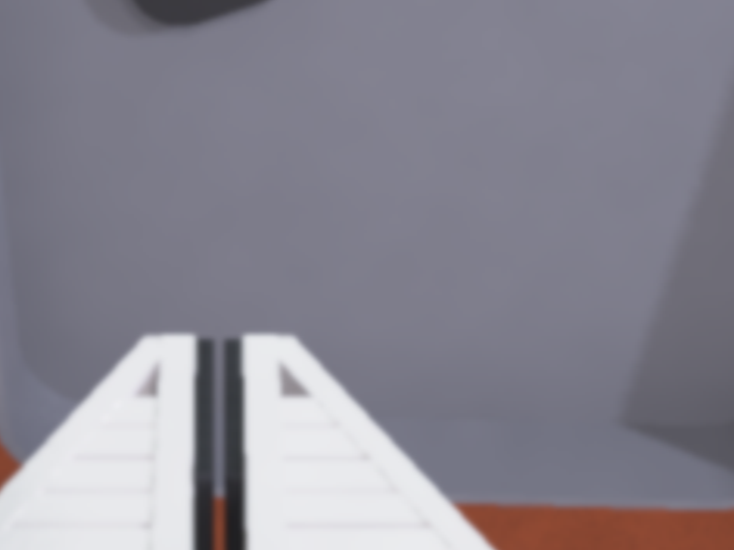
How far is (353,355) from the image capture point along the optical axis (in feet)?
1.008

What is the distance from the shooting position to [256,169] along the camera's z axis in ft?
0.876

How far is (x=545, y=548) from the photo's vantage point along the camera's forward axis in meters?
1.738

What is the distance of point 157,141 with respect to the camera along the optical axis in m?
0.260

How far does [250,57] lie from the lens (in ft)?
0.814

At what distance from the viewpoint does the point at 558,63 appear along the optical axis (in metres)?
0.254
